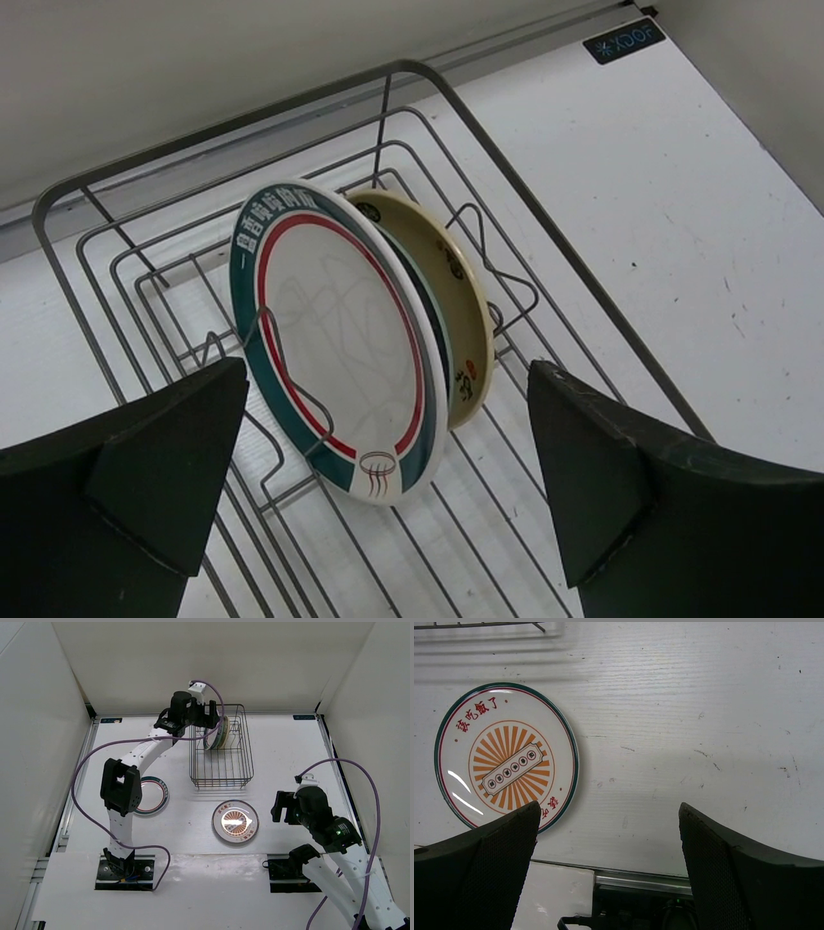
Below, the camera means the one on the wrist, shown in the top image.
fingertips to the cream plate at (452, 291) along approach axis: 9.4 centimeters
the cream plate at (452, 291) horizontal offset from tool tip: right 3.1 centimeters
